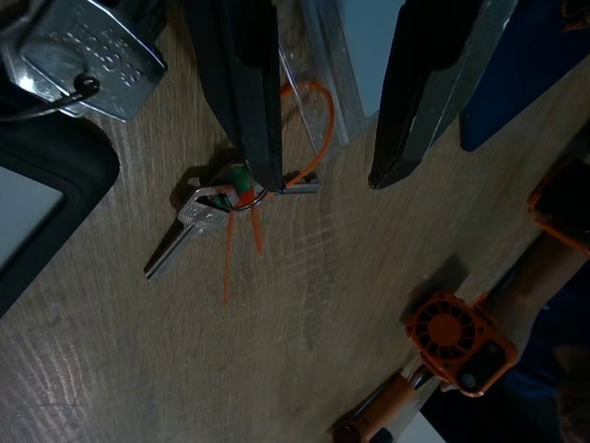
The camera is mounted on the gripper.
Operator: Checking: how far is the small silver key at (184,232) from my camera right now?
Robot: roughly 13.6 centimetres
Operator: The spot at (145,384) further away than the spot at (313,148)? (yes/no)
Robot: yes
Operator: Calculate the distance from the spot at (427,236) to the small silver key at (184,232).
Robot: roughly 20.2 centimetres
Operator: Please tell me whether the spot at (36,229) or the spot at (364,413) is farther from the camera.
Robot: the spot at (364,413)
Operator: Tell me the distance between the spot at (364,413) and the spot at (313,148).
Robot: roughly 43.5 centimetres
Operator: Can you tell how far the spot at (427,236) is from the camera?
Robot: roughly 28.0 centimetres
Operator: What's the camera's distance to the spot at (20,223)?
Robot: roughly 10.0 centimetres
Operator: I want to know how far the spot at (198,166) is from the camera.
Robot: roughly 12.8 centimetres
